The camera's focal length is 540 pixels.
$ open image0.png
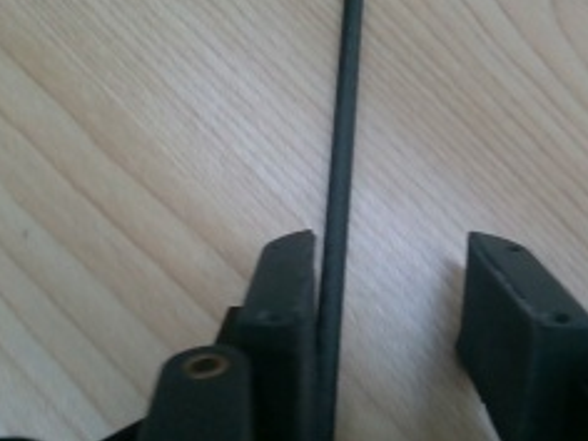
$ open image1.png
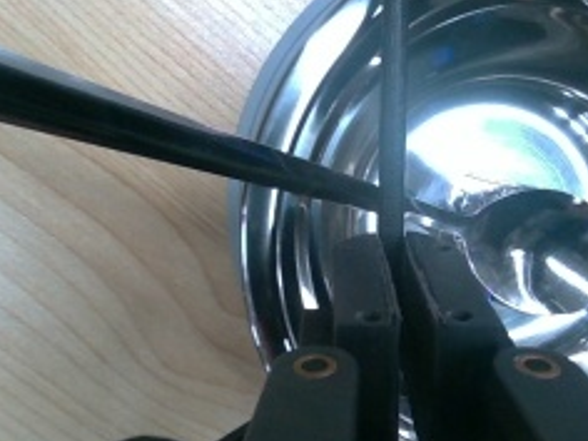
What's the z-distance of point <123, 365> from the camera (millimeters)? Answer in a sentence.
It's 165 millimeters away.
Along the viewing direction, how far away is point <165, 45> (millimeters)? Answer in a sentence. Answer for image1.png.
I'd estimate 156 millimeters.
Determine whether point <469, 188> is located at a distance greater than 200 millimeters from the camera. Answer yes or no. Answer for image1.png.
no
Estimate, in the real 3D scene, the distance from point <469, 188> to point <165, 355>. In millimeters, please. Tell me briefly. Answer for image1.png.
102 millimeters
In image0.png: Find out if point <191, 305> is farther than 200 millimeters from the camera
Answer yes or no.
no
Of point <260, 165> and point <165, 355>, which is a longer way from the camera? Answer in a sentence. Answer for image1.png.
My answer is point <165, 355>.
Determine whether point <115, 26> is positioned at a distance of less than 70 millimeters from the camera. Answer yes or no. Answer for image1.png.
no
